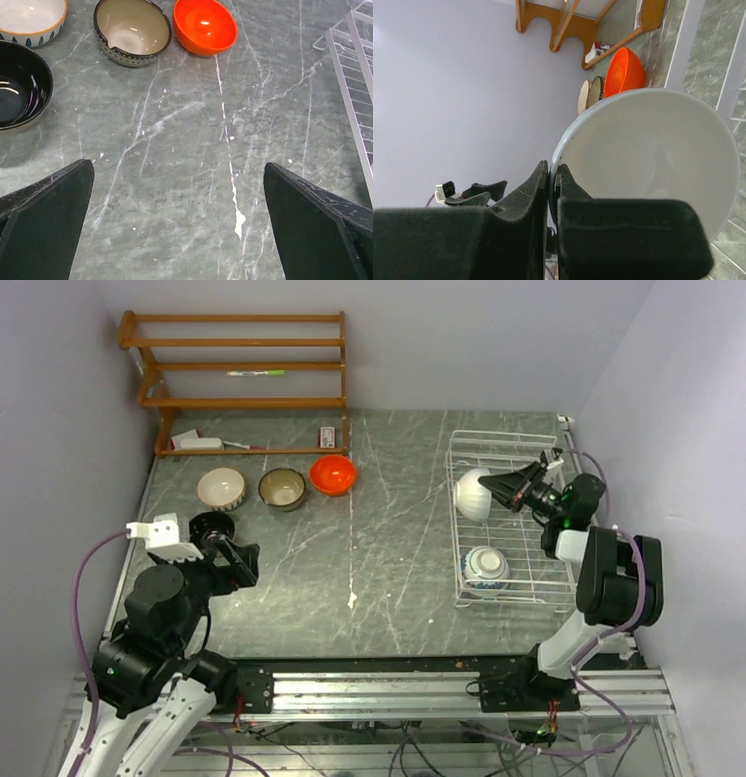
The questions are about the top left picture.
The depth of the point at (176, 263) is 38.8 centimetres.
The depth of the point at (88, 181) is 14.7 centimetres.
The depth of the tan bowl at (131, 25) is 47.2 centimetres.
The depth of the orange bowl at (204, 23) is 53.3 centimetres.
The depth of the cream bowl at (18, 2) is 41.6 centimetres.
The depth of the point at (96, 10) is 41.0 centimetres.
